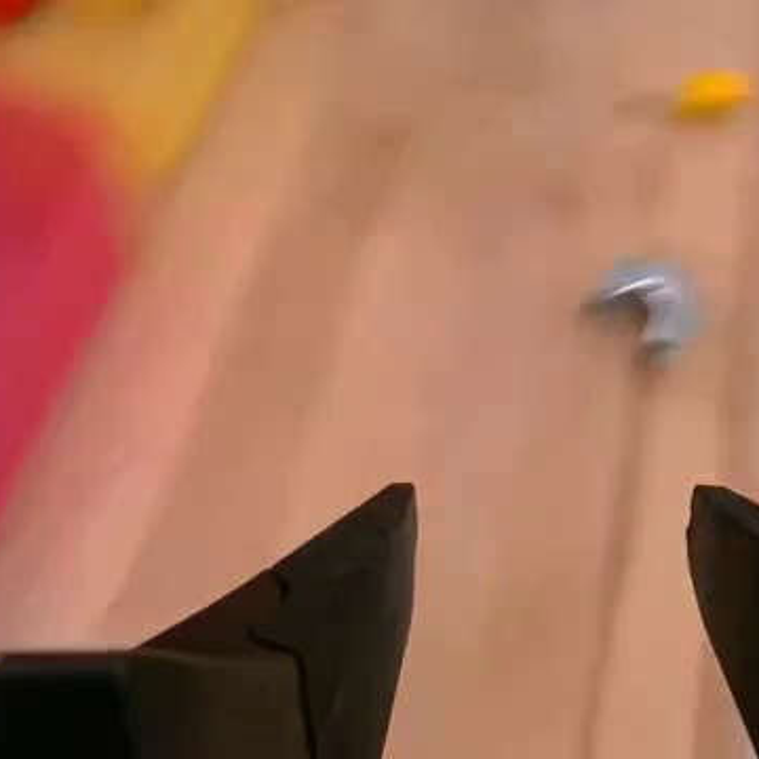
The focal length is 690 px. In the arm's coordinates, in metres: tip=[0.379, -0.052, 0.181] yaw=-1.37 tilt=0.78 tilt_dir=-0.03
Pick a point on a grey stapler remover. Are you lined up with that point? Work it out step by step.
Grey stapler remover: pixel (652, 302)
Where the gripper would land, going straight down: (412, 613)
Error right in the image ≈ 0.109 m
Error up in the image ≈ 0.144 m
Image right, in the arm's axes = (cos(yaw), sin(yaw)) = (cos(-1.37), sin(-1.37)) = (0.199, -0.980)
Image up, in the arm's axes = (-sin(yaw), cos(yaw)) = (0.980, 0.199)
Move = error right × image right + error up × image up = 0.109 × (0.199, -0.980) + 0.144 × (0.980, 0.199) = (0.163, -0.078) m
Target = tip + move = (0.379, -0.052) + (0.163, -0.078) = (0.542, -0.130) m
Length of the move = √(0.163² + (-0.078)²) = 0.181 m
Lined up (within 0.02 m)? 0.181 ≥ 0.02, so no
